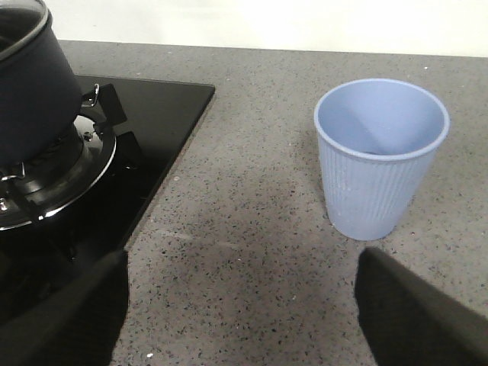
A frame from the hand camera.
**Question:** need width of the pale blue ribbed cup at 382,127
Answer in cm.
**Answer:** Approximately 7.8 cm

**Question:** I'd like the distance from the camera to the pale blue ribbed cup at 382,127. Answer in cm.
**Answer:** Approximately 27.6 cm

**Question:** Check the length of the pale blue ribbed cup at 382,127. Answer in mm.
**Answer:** Approximately 115 mm

